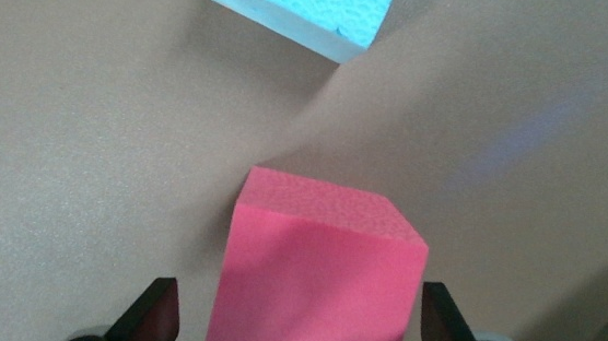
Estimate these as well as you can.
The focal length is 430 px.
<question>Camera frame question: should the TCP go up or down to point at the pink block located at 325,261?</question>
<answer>up</answer>
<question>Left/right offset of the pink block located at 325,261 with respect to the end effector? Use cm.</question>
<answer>right: 1.0</answer>
